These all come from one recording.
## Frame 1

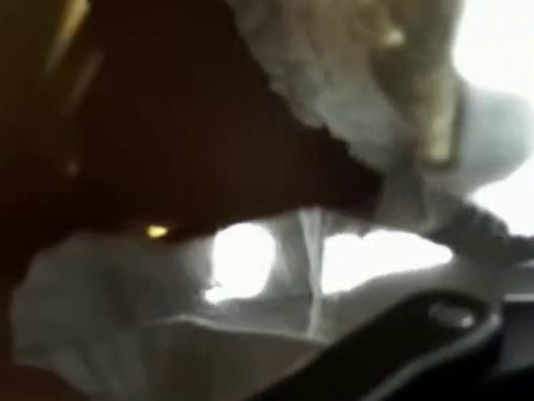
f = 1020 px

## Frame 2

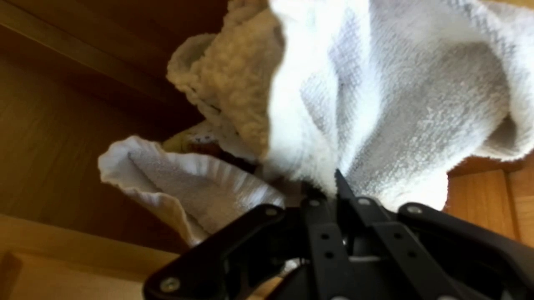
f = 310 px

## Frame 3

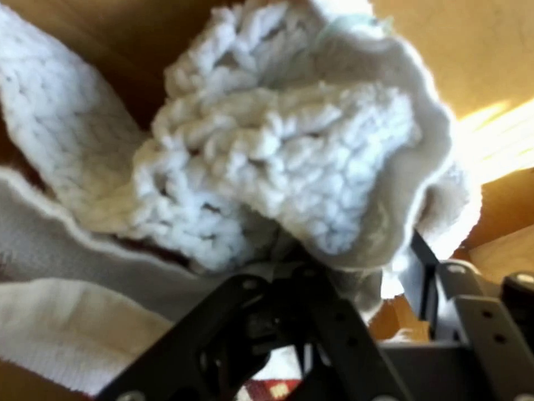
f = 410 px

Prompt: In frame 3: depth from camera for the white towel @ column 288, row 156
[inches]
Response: Seen from the camera, the white towel @ column 288, row 156 lies at a depth of 4.3 inches.

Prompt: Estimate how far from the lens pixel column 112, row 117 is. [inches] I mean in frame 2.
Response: The camera is separated from pixel column 112, row 117 by 11.2 inches.

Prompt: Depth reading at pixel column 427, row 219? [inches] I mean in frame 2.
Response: Along the camera's viewing axis, pixel column 427, row 219 is 4.5 inches out.

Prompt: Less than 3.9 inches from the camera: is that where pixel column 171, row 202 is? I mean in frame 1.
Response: no

